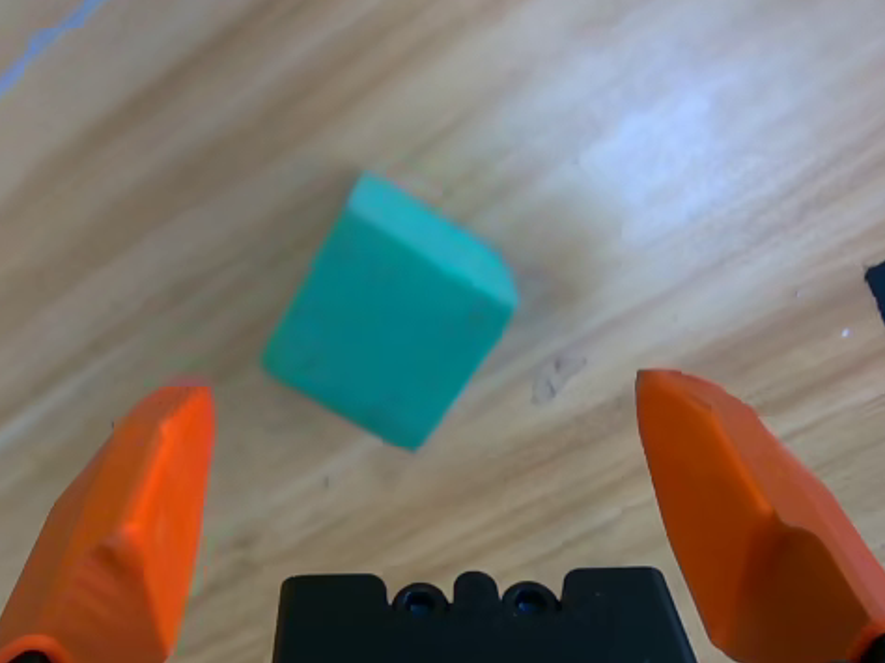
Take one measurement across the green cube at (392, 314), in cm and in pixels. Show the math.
Real span ~ 3.9 cm
Edges: (310, 268), (479, 363)
Apparent span = sqrt((479 - 310)**2 + (363 - 268)**2) = 194 px
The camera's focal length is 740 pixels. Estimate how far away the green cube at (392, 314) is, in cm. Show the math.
Distance from the camera = focal length * real span / apparent span = 740 * 3.9 / 194 = 14.9 cm
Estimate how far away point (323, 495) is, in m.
0.21
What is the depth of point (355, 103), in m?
0.17
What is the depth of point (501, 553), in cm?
21.9
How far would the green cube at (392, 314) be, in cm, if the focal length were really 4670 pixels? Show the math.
Distance from the camera = focal length * real span / apparent span = 4670 * 3.9 / 194 = 93.9 cm
